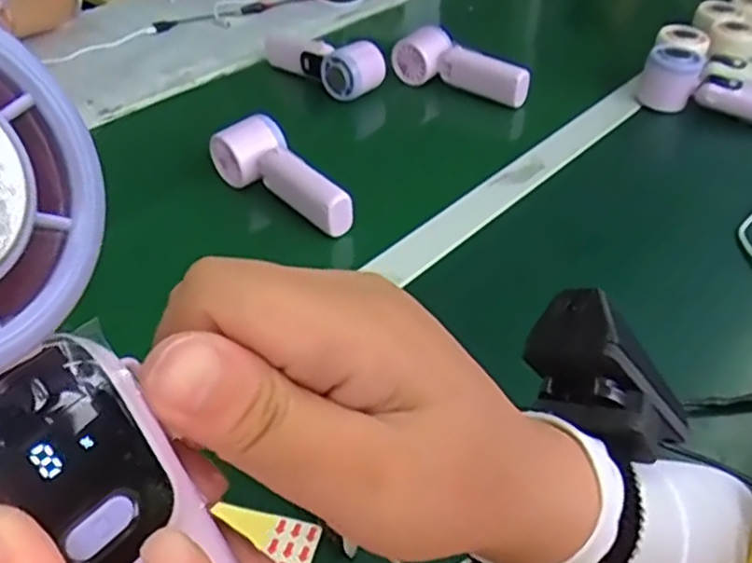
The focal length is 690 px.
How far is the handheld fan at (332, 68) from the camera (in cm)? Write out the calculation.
Edges: (266, 59), (385, 65)
True span ≈ 14.5 cm
Apparent span = √((385 − 266)² + (65 − 59)²) = 119 px
Distance from the camera = focal length × true span / apparent span = 690 × 14.5 / 119 = 84.1 cm
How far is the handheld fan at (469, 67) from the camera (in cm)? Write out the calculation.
Edges: (392, 48), (530, 78)
True span ≈ 16.9 cm
Apparent span = √((530 − 392)² + (78 − 48)²) = 141 px
Distance from the camera = focal length × true span / apparent span = 690 × 16.9 / 141 = 82.7 cm
